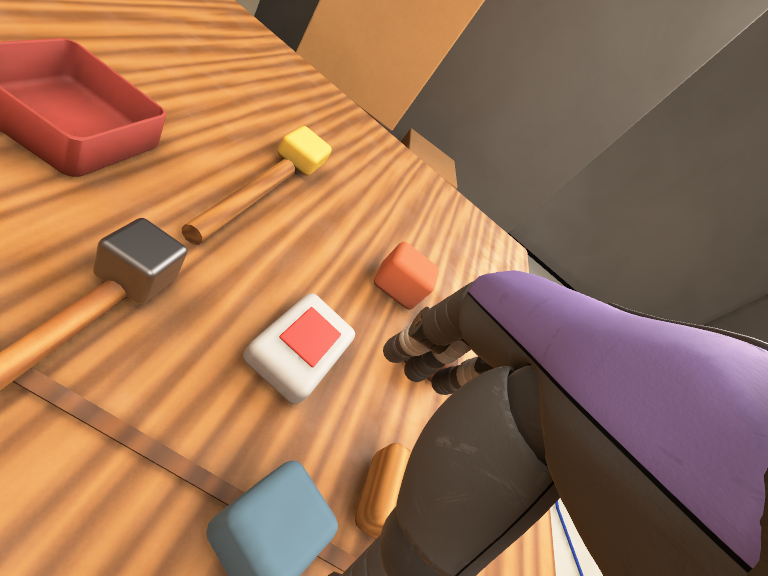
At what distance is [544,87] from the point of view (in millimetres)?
1710

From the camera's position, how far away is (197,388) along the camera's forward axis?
0.859ft

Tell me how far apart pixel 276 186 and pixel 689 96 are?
2.861 meters

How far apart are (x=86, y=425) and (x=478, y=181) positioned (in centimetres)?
203.6

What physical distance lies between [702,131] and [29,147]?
10.381 ft

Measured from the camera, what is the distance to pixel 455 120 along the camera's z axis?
188.2 cm

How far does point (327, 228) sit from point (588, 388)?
0.415 meters

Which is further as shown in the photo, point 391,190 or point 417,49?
point 417,49

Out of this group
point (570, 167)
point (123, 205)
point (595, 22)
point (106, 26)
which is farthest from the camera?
point (570, 167)

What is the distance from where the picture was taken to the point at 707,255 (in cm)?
275.4

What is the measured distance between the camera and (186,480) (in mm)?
225

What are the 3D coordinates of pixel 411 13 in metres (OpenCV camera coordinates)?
(0.092, -0.923, 1.273)

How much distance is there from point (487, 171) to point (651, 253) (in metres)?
1.741

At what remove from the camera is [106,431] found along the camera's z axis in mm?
216

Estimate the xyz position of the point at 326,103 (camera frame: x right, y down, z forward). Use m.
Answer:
(-0.101, -0.324, 0.665)

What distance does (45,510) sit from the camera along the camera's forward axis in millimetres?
187

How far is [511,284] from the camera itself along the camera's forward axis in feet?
0.355

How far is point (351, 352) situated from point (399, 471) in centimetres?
12.1

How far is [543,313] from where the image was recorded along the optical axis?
8.7cm

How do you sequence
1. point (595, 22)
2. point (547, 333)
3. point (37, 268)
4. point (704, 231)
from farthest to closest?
point (704, 231) > point (595, 22) > point (37, 268) > point (547, 333)

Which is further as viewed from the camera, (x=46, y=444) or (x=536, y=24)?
(x=536, y=24)

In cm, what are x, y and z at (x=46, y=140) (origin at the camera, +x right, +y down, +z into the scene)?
(-24.8, -10.8, 27.8)

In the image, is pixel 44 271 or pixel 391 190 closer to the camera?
pixel 44 271
